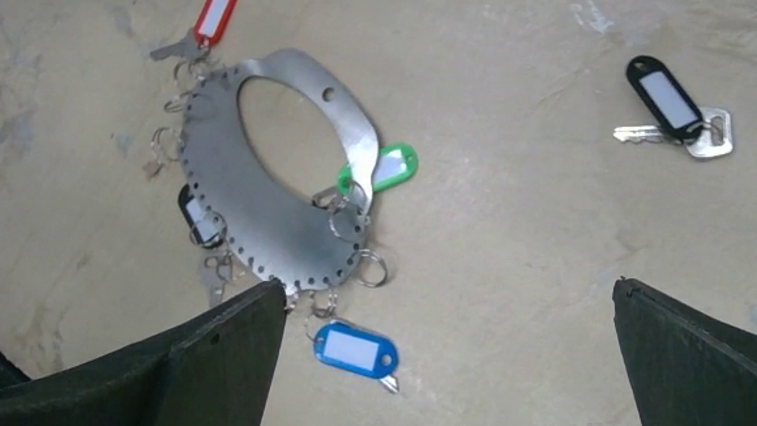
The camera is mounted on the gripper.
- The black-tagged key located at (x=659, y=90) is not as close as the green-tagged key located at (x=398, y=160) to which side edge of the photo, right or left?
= left
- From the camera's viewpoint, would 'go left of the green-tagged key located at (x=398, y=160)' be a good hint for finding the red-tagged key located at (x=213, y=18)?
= yes
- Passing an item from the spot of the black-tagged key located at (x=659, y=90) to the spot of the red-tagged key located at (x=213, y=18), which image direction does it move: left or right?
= left
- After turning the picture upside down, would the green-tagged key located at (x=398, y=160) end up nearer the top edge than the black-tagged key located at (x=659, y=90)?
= yes
